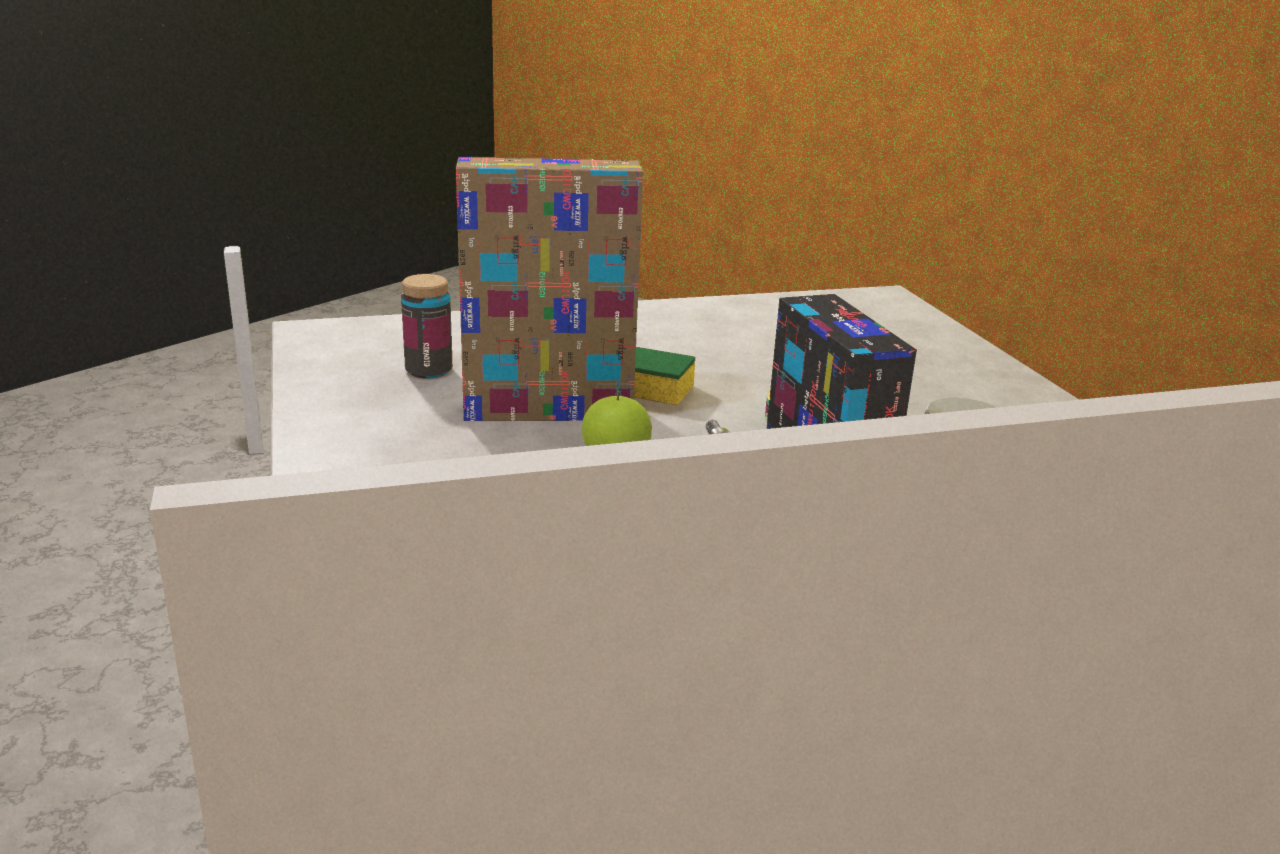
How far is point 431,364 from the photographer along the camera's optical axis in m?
1.399

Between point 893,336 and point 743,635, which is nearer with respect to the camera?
point 743,635

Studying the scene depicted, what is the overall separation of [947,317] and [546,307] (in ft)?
2.432

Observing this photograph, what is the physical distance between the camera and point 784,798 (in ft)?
2.023

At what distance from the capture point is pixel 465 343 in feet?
4.135

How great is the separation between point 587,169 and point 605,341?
0.650ft

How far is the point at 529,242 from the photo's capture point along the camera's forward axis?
121.7cm

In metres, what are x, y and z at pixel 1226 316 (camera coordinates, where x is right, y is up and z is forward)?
(1.520, 0.286, 2.866)

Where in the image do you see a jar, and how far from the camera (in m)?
(426, 326), 1.376 m

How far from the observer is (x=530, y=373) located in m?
1.284

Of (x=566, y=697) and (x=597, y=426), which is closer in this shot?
(x=566, y=697)

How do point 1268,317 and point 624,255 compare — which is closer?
point 624,255

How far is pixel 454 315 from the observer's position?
1629mm

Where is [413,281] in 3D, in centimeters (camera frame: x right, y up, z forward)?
(-28.2, 18.1, 137.7)

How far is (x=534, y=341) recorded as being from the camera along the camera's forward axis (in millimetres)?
1267

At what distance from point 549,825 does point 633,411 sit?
655mm

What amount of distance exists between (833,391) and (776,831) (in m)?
0.472

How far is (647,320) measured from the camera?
1.643 meters
